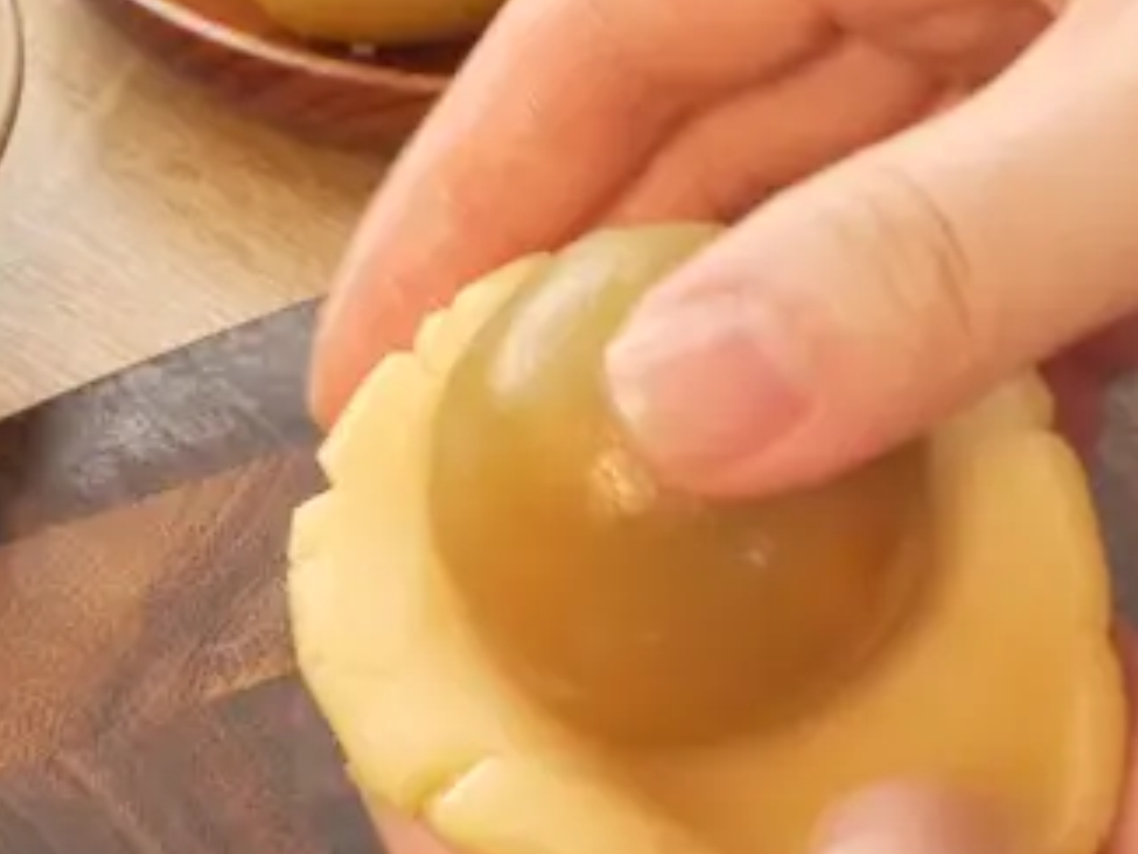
Prompt: How far away from the viewer does the pale yellow dough disc @ column 726, row 799 sit? [cm]
Response: 42.5 cm.

